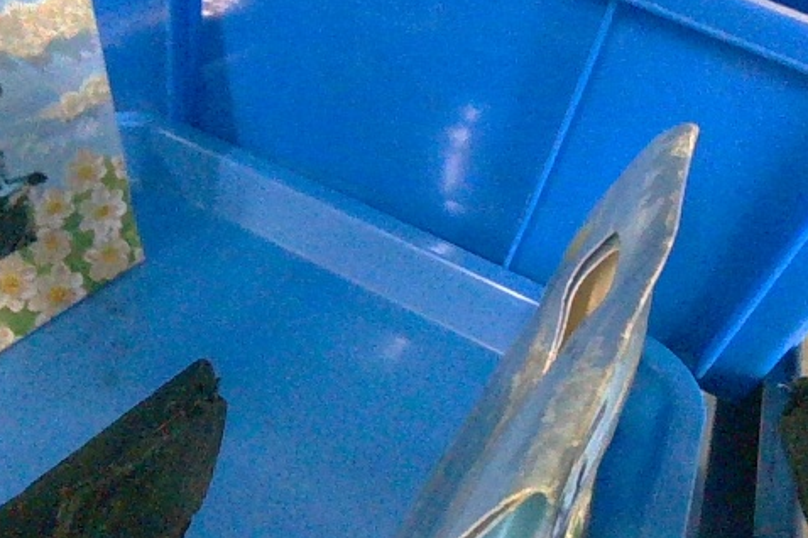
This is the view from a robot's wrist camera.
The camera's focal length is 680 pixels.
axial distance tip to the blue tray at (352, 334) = 0.160 metres
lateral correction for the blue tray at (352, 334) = left
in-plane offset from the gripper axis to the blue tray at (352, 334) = left: 0.052 metres, down: 0.121 metres
